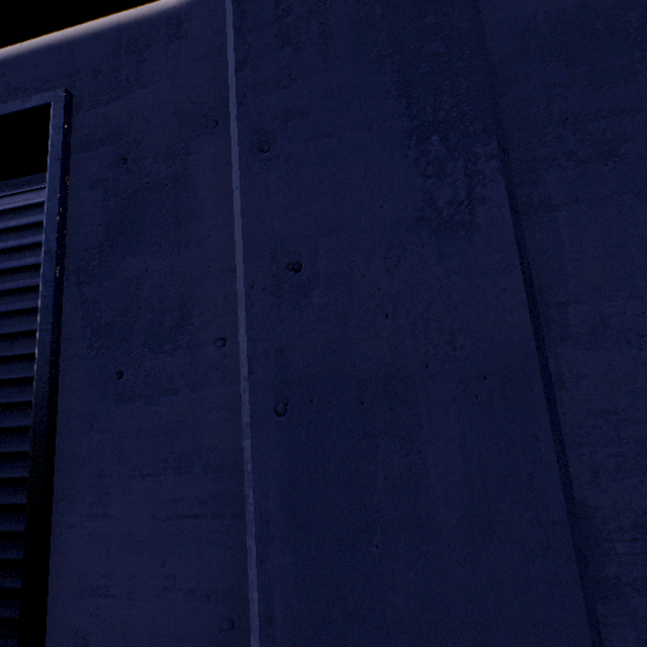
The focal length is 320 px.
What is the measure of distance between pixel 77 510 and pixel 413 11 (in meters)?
2.38

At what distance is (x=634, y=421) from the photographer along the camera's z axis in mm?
1061

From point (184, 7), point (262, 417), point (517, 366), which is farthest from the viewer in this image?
point (184, 7)

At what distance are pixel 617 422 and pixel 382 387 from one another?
2.61 feet

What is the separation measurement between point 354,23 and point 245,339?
126 centimetres

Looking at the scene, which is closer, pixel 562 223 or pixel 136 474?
pixel 562 223

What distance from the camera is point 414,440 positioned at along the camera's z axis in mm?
977

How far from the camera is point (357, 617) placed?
94 centimetres

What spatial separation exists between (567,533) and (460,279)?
755 mm

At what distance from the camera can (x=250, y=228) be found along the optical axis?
3.88ft

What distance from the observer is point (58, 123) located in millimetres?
1654

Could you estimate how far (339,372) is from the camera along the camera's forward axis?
105 cm

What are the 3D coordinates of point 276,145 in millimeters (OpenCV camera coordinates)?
(-176, -669, 1213)

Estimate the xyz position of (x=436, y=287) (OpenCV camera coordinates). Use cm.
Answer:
(36, -11, 103)

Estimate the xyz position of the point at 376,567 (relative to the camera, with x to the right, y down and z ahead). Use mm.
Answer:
(155, 713, 945)

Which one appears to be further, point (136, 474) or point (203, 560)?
point (136, 474)

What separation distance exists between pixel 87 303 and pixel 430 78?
1.71 m

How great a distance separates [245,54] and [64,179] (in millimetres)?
1096

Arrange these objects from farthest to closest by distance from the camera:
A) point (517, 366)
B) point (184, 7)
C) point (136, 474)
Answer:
point (184, 7) → point (136, 474) → point (517, 366)

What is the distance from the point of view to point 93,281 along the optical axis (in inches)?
60.2

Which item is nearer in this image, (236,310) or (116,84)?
(236,310)

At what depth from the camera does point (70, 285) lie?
155 centimetres

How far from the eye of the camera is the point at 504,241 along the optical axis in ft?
3.33
